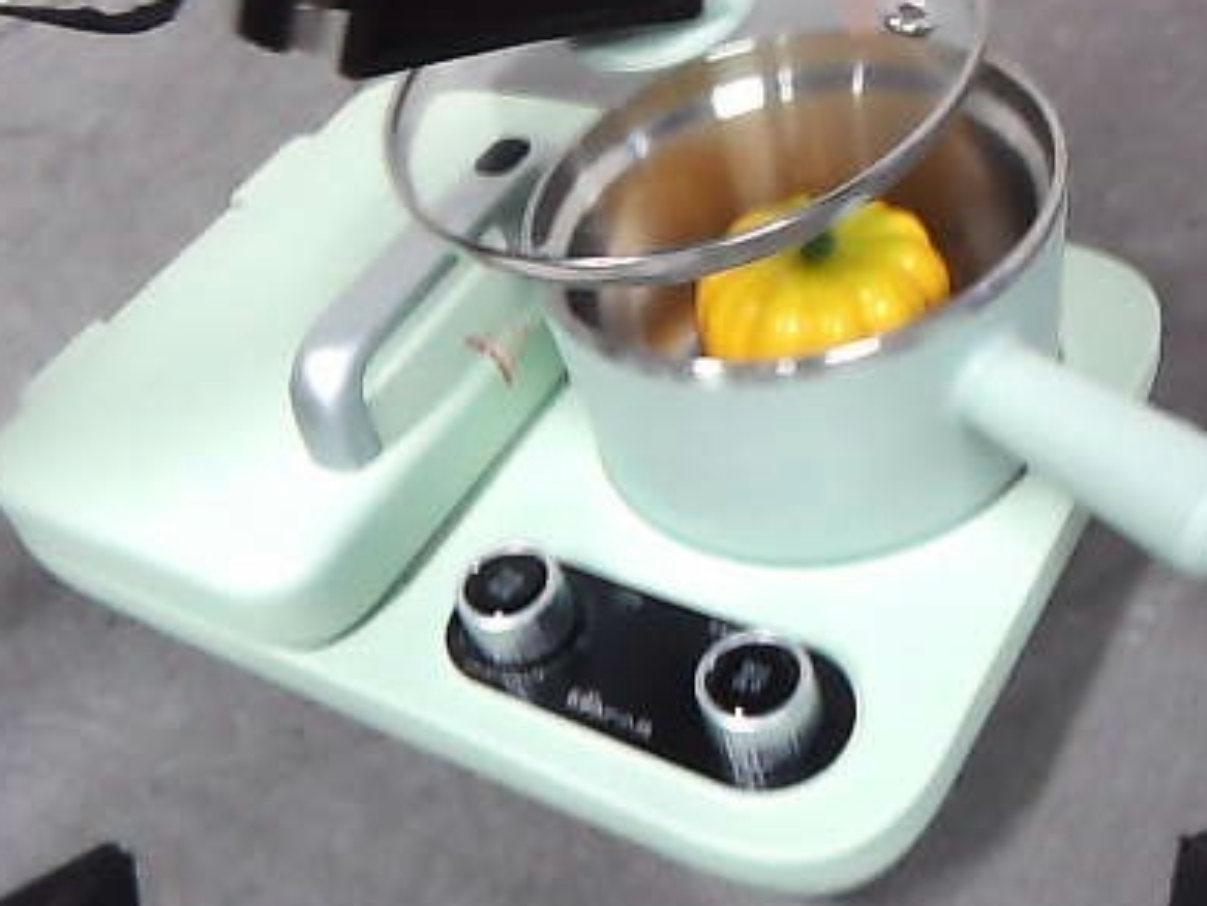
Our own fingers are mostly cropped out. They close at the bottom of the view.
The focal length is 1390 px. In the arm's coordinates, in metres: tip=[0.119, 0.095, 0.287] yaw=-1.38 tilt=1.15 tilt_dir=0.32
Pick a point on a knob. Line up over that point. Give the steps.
Knob: at (755, 677)
Spot straight below the gripper: below the image
Error right in the image ≈ -0.024 m
Error up in the image ≈ 0.174 m
Image right, in the arm's axes = (cos(yaw), sin(yaw)) = (cos(-1.38), sin(-1.38)) = (0.190, -0.982)
Image up, in the arm's axes = (-sin(yaw), cos(yaw)) = (0.982, 0.190)
Move = error right * image right + error up * image up = -0.024 * (0.190, -0.982) + 0.174 * (0.982, 0.190) = (0.166, 0.057) m
New position = tip + move = (0.119, 0.095) + (0.166, 0.057) = (0.285, 0.152) m
Distance to move = sqrt(0.166^2 + 0.057^2) = 0.176 m
Lined up already (within 0.02 m)? 0.176 >= 0.02, so no
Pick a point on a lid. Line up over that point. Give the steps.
Lid: at (830, 57)
Spot straight below the gripper: below the image
Error right in the image ≈ 0.025 m
Error up in the image ≈ 0.327 m
Image right, in the arm's axes = (cos(yaw), sin(yaw)) = (cos(-1.38), sin(-1.38)) = (0.190, -0.982)
Image up, in the arm's axes = (-sin(yaw), cos(yaw)) = (0.982, 0.190)
Move = error right * image right + error up * image up = 0.025 * (0.190, -0.982) + 0.327 * (0.982, 0.190) = (0.326, 0.038) m
New position = tip + move = (0.119, 0.095) + (0.326, 0.038) = (0.445, 0.133) m
Distance to move = sqrt(0.326^2 + 0.038^2) = 0.328 m
Lined up already (within 0.02 m)? 0.328 >= 0.02, so no
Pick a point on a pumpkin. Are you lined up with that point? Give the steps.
Pumpkin: at (870, 274)
Spot straight below the gripper: below the image
Error right in the image ≈ 0.026 m
Error up in the image ≈ 0.293 m
Image right, in the arm's axes = (cos(yaw), sin(yaw)) = (cos(-1.38), sin(-1.38)) = (0.190, -0.982)
Image up, in the arm's axes = (-sin(yaw), cos(yaw)) = (0.982, 0.190)
Move = error right * image right + error up * image up = 0.026 * (0.190, -0.982) + 0.293 * (0.982, 0.190) = (0.293, 0.030) m
New position = tip + move = (0.119, 0.095) + (0.293, 0.030) = (0.412, 0.125) m
Distance to move = sqrt(0.293^2 + 0.030^2) = 0.295 m
Lined up (within 0.02 m)? 0.295 >= 0.02, so no
